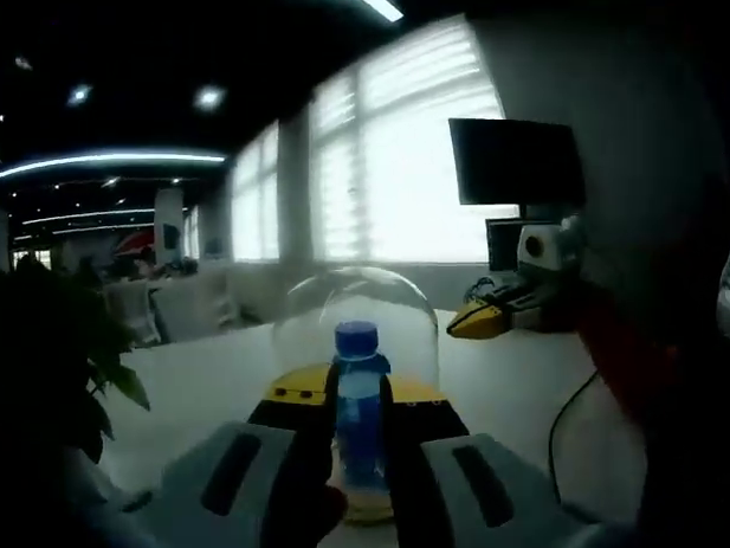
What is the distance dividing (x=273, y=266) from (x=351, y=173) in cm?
148.5

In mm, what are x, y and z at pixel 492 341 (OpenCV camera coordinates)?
(381, 206, 662)

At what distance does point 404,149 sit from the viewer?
5.242ft

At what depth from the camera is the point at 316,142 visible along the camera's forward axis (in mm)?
2194

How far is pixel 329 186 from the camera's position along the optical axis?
2114mm

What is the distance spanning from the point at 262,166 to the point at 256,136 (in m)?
0.654

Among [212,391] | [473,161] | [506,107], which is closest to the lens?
[212,391]

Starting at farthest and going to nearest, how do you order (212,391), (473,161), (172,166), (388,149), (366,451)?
(172,166)
(388,149)
(473,161)
(212,391)
(366,451)

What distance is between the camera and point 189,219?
14.671 ft

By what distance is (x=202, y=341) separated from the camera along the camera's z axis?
754mm

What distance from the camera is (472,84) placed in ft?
3.833

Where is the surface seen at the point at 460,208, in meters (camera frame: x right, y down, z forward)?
(0.576, -0.387, 1.393)

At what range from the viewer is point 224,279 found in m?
2.006

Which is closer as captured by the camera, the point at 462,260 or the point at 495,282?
the point at 495,282

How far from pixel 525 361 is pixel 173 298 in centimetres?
144.0

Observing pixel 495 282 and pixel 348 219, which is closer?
pixel 495 282

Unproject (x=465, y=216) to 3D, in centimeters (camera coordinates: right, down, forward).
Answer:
(59.8, -34.1, 137.8)

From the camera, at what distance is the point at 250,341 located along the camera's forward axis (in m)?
0.789

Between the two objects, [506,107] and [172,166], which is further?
[172,166]

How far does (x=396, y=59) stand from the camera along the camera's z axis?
1492 millimetres

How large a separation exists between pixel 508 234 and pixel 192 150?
14.363 ft

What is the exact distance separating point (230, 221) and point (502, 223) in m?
4.187

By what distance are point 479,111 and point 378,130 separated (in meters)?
0.819
